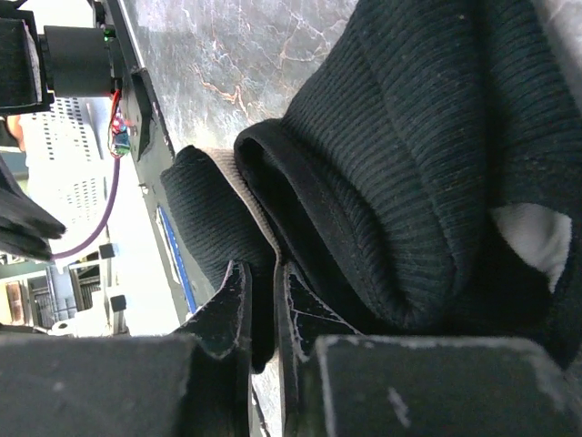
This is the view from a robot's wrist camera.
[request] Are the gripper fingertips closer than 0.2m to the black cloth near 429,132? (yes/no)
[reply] yes
